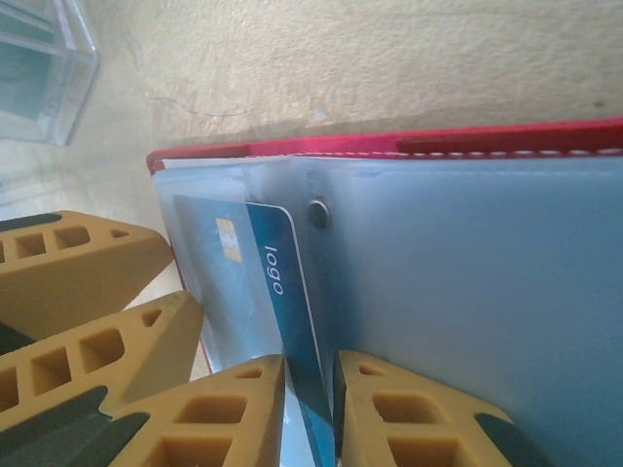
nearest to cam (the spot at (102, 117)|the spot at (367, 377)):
the spot at (367, 377)
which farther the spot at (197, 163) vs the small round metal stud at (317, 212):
the spot at (197, 163)
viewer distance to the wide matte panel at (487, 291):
5.8 cm
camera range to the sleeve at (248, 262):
9.5 cm
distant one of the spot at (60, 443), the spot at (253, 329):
the spot at (253, 329)
